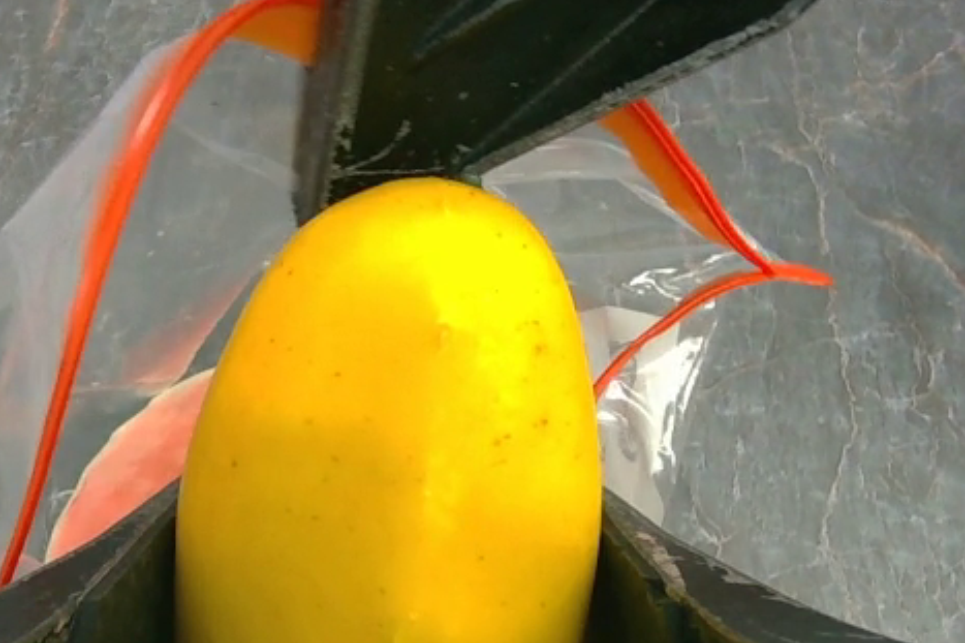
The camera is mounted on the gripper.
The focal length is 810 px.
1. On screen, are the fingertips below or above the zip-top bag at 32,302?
below
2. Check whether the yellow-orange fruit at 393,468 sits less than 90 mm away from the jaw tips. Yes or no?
yes
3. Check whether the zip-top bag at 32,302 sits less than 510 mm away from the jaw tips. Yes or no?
yes
